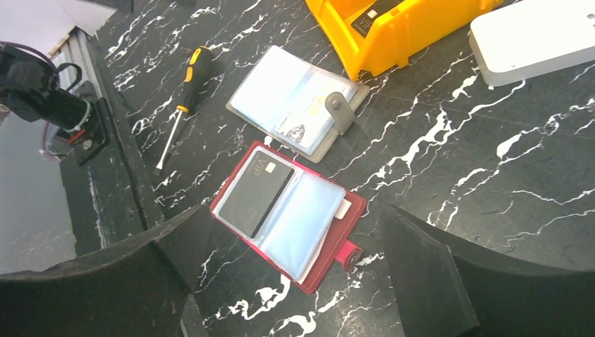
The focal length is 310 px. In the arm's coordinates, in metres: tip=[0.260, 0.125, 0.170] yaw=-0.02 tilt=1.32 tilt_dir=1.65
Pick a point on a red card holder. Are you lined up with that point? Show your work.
Red card holder: pixel (339, 249)
Where the gripper would land, going straight down: (352, 254)
Offset right in the image: about -0.011 m
Offset up in the image: about 0.005 m
Image right, in the arm's axes = (cos(yaw), sin(yaw)) = (cos(-0.02), sin(-0.02)) = (1.000, -0.020)
Image up, in the arm's axes = (-sin(yaw), cos(yaw)) = (0.020, 1.000)
Move = offset right * image right + offset up * image up = -0.011 * (1.000, -0.020) + 0.005 * (0.020, 1.000) = (-0.011, 0.005) m
Target = tip + move = (0.260, 0.125) + (-0.011, 0.005) = (0.249, 0.130) m
Distance to move = sqrt((-0.011)^2 + 0.005^2) = 0.012 m
Lined up (within 0.02 m)? 0.012 < 0.02, so yes
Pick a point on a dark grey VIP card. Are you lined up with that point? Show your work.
Dark grey VIP card: pixel (257, 191)
Where the gripper would land, going straight down: (352, 254)
Offset right in the image: about -0.095 m
Offset up in the image: about 0.072 m
Image right, in the arm's axes = (cos(yaw), sin(yaw)) = (cos(-0.02), sin(-0.02)) = (1.000, -0.020)
Image up, in the arm's axes = (-sin(yaw), cos(yaw)) = (0.020, 1.000)
Move = offset right * image right + offset up * image up = -0.095 * (1.000, -0.020) + 0.072 * (0.020, 1.000) = (-0.094, 0.074) m
Target = tip + move = (0.260, 0.125) + (-0.094, 0.074) = (0.166, 0.199) m
Distance to move = sqrt((-0.094)^2 + 0.074^2) = 0.120 m
Lined up (within 0.02 m)? 0.120 >= 0.02, so no
